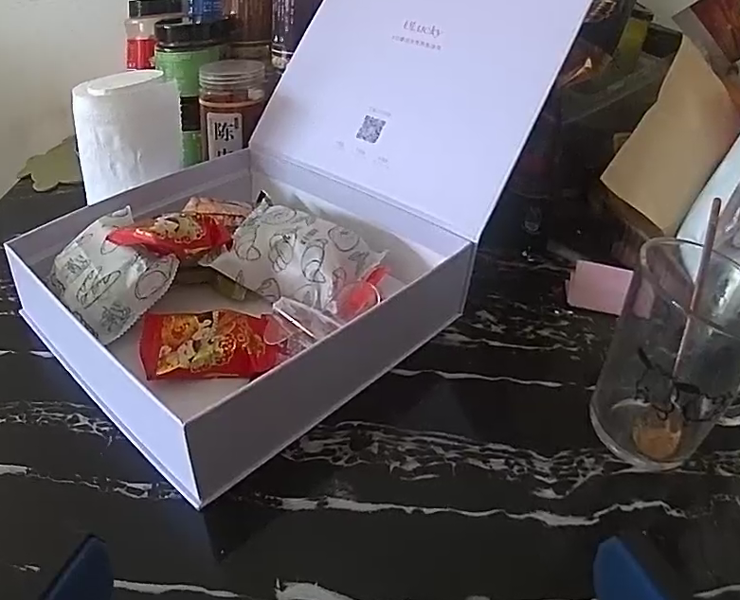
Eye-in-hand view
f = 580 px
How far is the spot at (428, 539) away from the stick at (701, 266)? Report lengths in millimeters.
213 millimeters
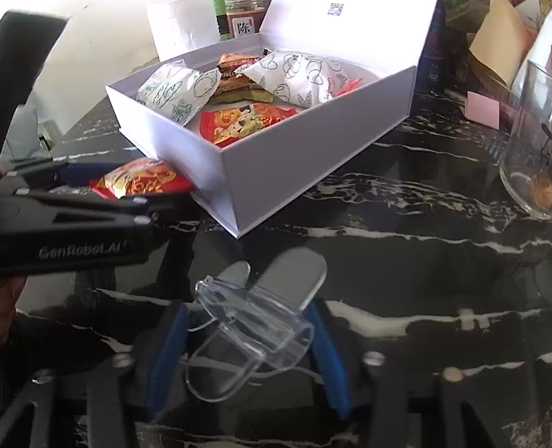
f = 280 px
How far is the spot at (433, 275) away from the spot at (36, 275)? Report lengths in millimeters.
190 millimeters
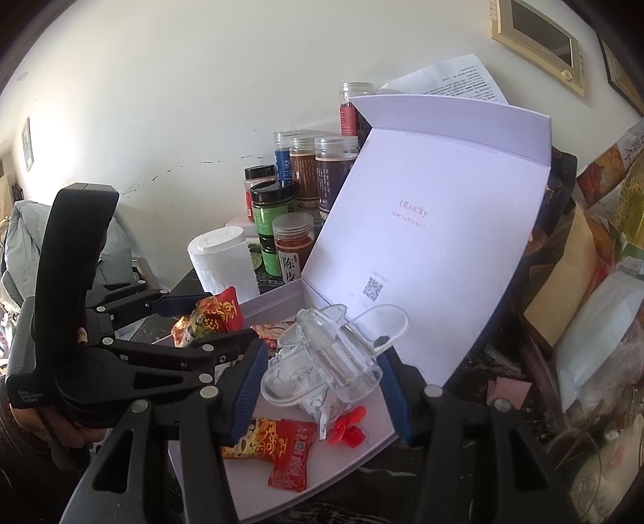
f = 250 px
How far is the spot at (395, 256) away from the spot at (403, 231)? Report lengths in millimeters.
25 millimeters
